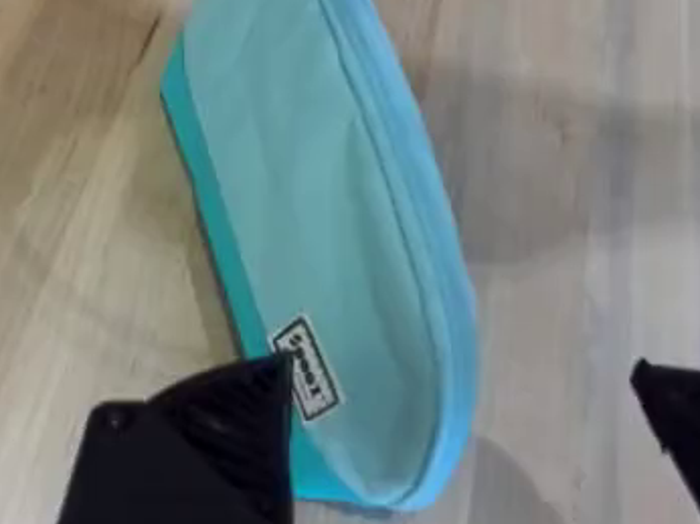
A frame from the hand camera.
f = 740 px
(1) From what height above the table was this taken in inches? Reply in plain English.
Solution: The camera is at 11.1 in.
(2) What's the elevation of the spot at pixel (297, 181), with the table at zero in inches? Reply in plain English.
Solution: Its height is 3.3 in.
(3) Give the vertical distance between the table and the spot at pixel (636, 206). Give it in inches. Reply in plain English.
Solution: Its height is 0.0 in.
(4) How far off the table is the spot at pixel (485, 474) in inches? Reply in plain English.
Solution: It's 0.0 in up.
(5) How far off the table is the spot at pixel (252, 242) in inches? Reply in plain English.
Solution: Its height is 2.0 in.
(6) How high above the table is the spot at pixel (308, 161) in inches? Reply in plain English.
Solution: It's 3.5 in up.
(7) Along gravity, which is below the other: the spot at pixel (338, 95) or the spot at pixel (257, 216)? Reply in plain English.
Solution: It's the spot at pixel (257, 216).
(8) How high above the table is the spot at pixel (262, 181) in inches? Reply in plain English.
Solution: It's 2.6 in up.
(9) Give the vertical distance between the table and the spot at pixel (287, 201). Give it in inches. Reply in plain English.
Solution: It's 2.9 in up.
